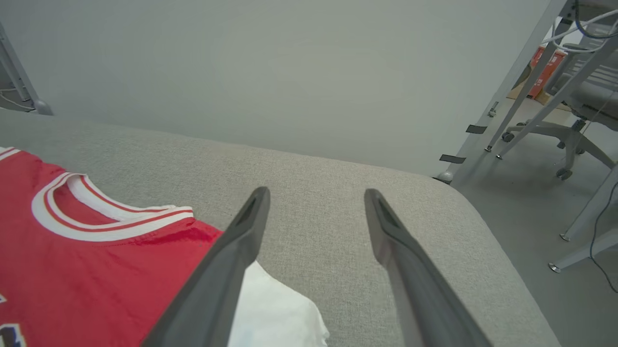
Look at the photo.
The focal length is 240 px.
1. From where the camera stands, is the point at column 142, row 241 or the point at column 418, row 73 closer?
The point at column 142, row 241, I think.
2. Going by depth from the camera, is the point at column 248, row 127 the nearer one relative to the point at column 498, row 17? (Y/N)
N.
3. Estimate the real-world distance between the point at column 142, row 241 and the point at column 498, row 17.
approx 64 centimetres
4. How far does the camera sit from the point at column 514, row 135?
Depth: 146 centimetres.
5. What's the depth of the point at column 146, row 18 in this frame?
48 centimetres from the camera.
